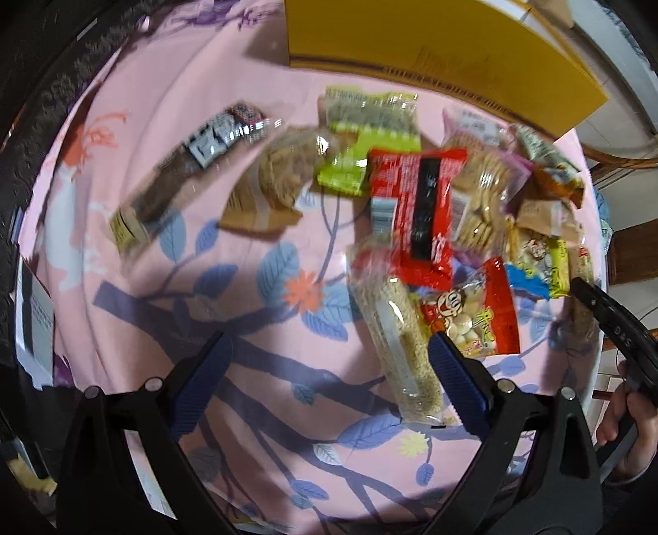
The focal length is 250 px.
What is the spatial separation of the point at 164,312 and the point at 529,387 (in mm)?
309

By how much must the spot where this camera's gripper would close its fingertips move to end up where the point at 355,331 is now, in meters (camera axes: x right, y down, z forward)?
(0.017, 0.009, 0.026)

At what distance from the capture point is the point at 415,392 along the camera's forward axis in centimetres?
12.5

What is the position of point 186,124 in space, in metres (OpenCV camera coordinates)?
(-0.129, -0.125, 0.177)

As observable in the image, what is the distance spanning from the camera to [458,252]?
158 millimetres

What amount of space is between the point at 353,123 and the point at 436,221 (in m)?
0.09

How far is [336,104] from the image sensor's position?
167 millimetres

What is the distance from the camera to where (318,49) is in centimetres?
16.5

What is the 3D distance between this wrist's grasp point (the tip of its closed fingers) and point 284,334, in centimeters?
3.8

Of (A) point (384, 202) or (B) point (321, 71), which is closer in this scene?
(A) point (384, 202)

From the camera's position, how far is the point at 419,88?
0.19m

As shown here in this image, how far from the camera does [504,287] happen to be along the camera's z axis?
5.18 inches

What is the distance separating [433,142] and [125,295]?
281mm

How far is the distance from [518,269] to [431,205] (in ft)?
0.30

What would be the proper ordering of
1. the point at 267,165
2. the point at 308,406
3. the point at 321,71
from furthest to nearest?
the point at 321,71 → the point at 308,406 → the point at 267,165

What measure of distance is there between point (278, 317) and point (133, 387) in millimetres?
140

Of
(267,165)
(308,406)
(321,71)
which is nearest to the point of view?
(267,165)

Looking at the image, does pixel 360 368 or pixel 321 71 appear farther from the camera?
pixel 321 71

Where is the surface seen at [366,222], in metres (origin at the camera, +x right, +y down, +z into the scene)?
(0.025, -0.027, 0.168)

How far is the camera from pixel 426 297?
140 millimetres

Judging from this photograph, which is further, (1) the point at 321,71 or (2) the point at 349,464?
(1) the point at 321,71

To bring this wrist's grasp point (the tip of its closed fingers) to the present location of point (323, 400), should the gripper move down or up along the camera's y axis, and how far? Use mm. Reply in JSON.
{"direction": "down", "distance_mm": 56}

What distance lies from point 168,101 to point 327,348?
0.896 ft

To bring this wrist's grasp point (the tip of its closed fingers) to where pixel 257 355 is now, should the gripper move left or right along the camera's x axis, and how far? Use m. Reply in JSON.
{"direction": "left", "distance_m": 0.046}

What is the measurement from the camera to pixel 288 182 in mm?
142

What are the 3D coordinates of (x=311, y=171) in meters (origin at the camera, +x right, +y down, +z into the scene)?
(-0.011, -0.057, 0.154)

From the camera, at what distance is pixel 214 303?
0.15 m
